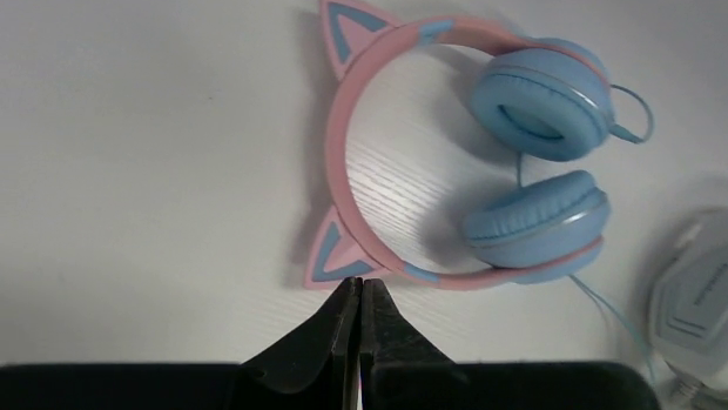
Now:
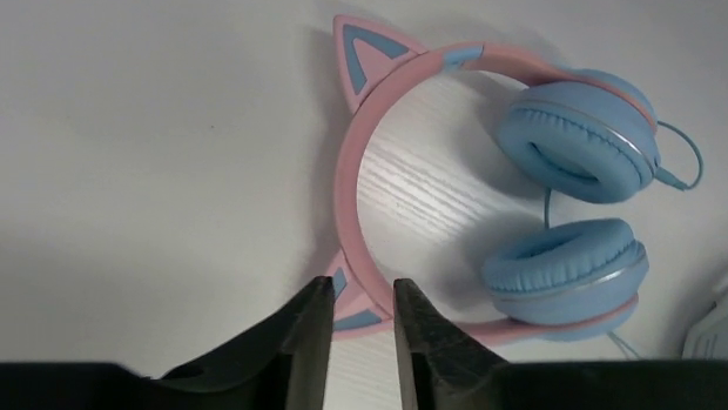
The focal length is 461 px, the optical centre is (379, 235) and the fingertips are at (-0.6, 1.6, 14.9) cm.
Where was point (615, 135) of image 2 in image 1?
[573, 91]
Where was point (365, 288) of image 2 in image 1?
[358, 240]
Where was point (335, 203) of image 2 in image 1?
[326, 163]
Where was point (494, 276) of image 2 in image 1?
[474, 227]
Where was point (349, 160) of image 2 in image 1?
[337, 124]
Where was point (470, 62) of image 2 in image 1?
[442, 35]
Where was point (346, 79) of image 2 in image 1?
[332, 51]
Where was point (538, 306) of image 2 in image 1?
[512, 249]
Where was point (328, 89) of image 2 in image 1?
[314, 64]
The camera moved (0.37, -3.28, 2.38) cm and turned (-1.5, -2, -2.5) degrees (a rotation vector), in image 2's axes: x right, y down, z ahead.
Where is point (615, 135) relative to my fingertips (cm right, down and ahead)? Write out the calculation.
Same point in image 1: (573, 91)
Lens distortion: small
Corrected for the turn = (573, 91) rotated by (1.5, 2, 2.5) degrees = (601, 84)
Disparity in y = 84 - 135 = -51 px
Pixels from centre = 84 - 235 = -151 px
Depth = (focal length * move down - pixels from centre * move ahead) / disparity = (461 * (-3.28) - (-151) * 2.38) / (-51) = (-1512.08 - (-359.38)) / (-51) = -1152.7 / (-51) = 22.6 cm
Right of the camera: about 11.8 cm
Down from the camera: about -4.9 cm
From the fingertips = (right, down, depth) - fingertips = (11.8, -4.9, 22.6) - (-0.6, 1.6, 14.9) = (12.4, -6.5, 7.7) cm
Between the fingers? no
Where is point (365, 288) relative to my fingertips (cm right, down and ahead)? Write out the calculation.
Same point in image 1: (358, 240)
Lens distortion: small
Corrected for the turn = (358, 240) rotated by (1.5, 2, 2.5) degrees = (374, 227)
Disparity in y = 227 - 288 = -61 px
Pixels from centre = 227 - 235 = -8 px
Depth = (focal length * move down - pixels from centre * move ahead) / disparity = (461 * (-3.28) - (-8) * 2.38) / (-61) = (-1512.08 - (-19.04)) / (-61) = -1493.04 / (-61) = 24.5 cm
Right of the camera = (x - centre x) * depth / focal length = (365 - 379) * 24.5 / 461 = -0.7 cm
Down from the camera = (y - centre y) * depth / focal length = (288 - 235) * 24.5 / 461 = 2.8 cm
From the fingertips = (right, down, depth) - fingertips = (-0.7, 2.8, 24.5) - (-0.6, 1.6, 14.9) = (-0.1, 1.2, 9.6) cm
Between the fingers? no
